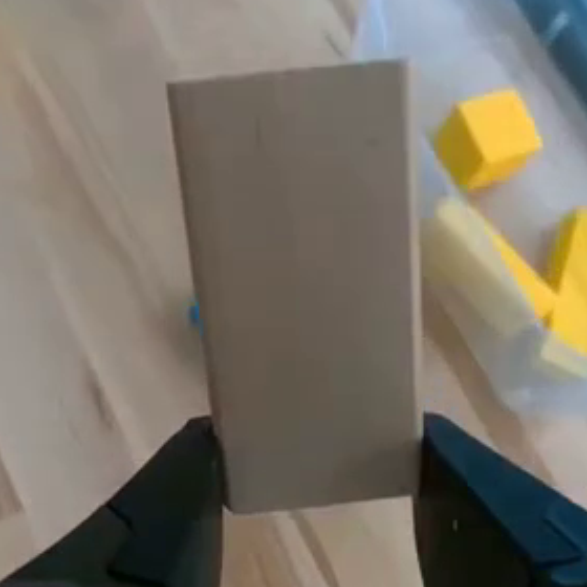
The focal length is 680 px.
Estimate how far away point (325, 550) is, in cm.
26.3
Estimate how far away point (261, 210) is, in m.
0.085
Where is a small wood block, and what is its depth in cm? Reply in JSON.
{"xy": [296, 166], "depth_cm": 8.4}
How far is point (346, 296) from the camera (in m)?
0.090
